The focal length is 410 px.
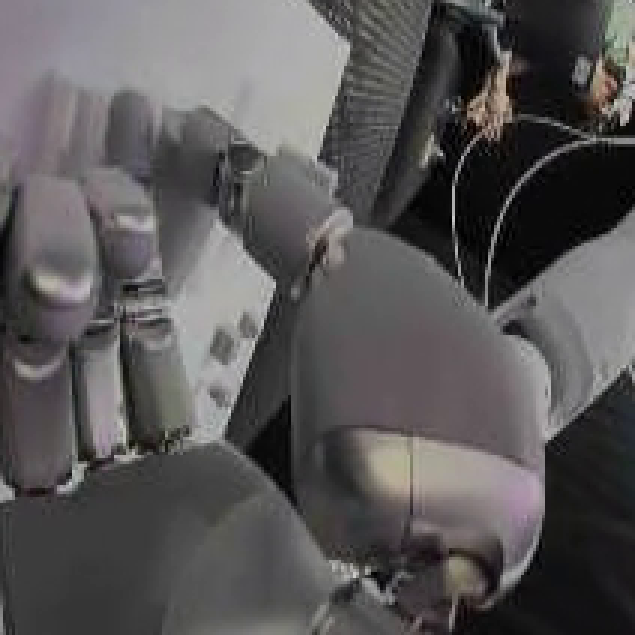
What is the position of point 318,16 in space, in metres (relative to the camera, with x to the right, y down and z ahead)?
(0.009, -0.171, 0.260)

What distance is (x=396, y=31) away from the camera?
1.564ft

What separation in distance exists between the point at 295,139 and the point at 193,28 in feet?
0.491

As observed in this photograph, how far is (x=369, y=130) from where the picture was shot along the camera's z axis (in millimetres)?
514

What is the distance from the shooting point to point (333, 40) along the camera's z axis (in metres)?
0.298

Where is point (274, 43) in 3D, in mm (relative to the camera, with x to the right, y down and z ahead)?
(-21, -130, 217)

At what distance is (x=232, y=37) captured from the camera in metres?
0.177

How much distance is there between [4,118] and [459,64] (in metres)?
1.716

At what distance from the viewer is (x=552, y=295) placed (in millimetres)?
383

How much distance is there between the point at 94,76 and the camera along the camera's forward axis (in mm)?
114

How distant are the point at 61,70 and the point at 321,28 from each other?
0.725 feet

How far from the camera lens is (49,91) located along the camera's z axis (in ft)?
0.328

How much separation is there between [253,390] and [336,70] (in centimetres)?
32.4

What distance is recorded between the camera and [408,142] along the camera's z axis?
4.787 ft

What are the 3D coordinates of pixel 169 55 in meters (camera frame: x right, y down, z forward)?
(-0.059, -0.087, 0.144)

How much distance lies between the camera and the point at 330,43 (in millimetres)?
295
